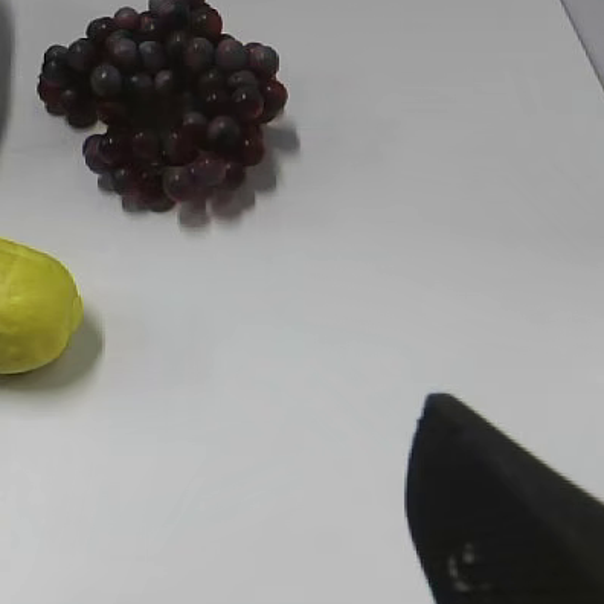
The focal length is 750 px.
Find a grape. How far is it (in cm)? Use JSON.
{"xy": [170, 96], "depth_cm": 43.2}
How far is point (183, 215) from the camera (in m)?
0.427
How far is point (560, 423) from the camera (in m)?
0.345
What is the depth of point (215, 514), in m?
0.325
